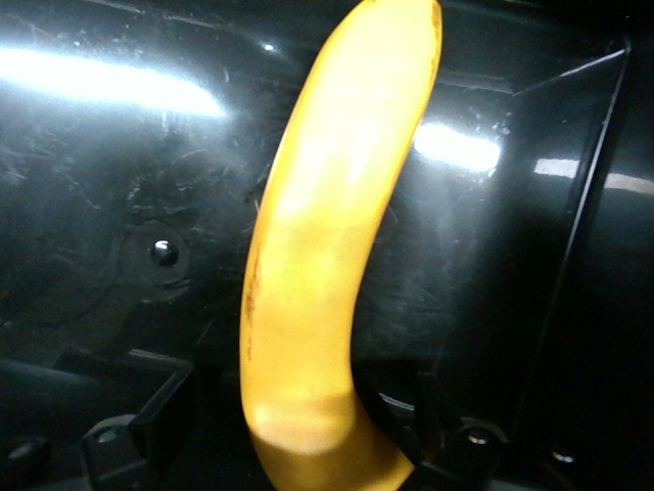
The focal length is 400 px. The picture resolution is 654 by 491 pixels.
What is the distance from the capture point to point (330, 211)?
101mm

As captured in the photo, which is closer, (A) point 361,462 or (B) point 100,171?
(A) point 361,462

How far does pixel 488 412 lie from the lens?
15.2 centimetres

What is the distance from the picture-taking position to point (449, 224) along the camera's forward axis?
143 mm

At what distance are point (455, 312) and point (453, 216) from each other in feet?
0.12

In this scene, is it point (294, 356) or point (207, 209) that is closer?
point (294, 356)

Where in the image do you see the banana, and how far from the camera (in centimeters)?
(327, 266), 10.3 centimeters

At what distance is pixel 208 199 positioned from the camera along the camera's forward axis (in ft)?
0.47

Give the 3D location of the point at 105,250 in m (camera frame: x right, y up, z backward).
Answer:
(-0.083, 0.000, -0.145)

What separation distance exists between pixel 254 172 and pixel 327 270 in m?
0.06

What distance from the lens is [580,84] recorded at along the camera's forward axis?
0.14 m

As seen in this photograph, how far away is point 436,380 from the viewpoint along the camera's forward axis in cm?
15.2

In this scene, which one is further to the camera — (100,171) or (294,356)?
(100,171)

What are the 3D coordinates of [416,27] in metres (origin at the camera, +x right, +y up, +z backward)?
(0.022, 0.057, -0.100)

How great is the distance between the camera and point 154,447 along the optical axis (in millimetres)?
118

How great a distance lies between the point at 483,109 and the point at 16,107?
0.16 meters

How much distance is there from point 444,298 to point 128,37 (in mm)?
144

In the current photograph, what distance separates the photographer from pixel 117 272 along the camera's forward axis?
5.78 inches
